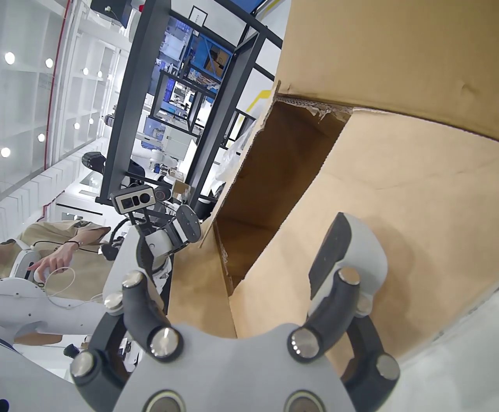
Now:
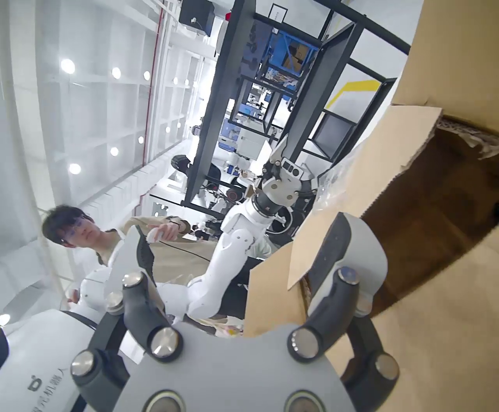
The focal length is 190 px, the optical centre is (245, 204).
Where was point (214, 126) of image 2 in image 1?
[130, 120]
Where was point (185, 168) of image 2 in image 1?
[101, 167]
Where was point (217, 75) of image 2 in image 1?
[130, 67]
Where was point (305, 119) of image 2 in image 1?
[221, 118]
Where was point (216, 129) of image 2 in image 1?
[133, 123]
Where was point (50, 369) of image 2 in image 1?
out of view
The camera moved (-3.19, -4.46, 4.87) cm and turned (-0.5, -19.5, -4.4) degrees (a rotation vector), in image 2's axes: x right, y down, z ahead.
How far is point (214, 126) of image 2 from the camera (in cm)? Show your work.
Match in image 1: (130, 120)
Lens distortion: small
With the camera's turn undone = (130, 120) rotated by (0.5, 19.5, 4.4) degrees = (211, 123)
Shift in x = 211 − 214 = -3 px, too small to triangulate
Depth by eye ≈ 76.4 cm
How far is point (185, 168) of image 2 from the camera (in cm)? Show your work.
Match in image 1: (101, 167)
Lens distortion: small
With the camera's turn undone = (101, 167) rotated by (0.5, 19.5, 4.4) degrees = (187, 164)
Shift in y = 164 − 168 = -4 px, too small to triangulate
Depth by eye ≈ 173.4 cm
